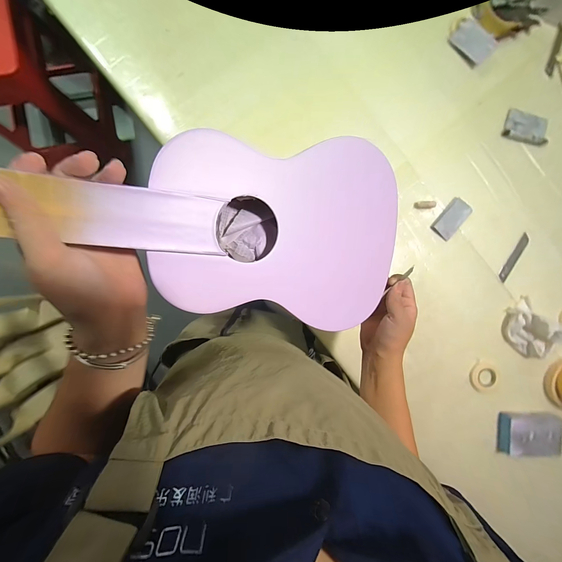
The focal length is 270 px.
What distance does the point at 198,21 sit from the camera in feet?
1.566

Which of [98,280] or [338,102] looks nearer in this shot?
[98,280]

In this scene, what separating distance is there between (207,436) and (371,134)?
21.57 inches

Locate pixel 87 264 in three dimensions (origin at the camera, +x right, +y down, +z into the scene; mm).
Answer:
(-130, -11, 178)

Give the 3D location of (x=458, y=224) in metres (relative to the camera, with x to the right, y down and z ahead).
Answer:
(0.329, -0.104, 0.491)

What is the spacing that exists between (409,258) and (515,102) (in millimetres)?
349

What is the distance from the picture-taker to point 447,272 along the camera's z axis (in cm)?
50.0

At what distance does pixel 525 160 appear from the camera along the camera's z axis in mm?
505

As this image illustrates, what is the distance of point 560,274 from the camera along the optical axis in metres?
0.498

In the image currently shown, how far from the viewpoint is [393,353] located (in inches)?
13.11

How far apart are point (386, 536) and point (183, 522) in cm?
11.4

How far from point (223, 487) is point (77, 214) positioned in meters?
0.193

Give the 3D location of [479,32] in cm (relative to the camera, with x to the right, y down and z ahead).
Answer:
(35.9, -45.0, 48.0)

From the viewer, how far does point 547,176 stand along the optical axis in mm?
503

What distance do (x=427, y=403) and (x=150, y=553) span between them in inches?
19.57

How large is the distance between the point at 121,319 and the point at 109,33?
22.45 inches

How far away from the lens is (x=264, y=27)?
47.4 centimetres

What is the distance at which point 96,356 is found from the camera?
199 millimetres

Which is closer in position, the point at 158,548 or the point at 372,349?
the point at 158,548

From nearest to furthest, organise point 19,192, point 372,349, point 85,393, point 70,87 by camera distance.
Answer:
point 19,192 < point 85,393 < point 372,349 < point 70,87

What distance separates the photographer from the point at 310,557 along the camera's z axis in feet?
0.409

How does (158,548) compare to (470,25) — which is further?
(470,25)

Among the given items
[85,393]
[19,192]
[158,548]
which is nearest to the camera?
[158,548]
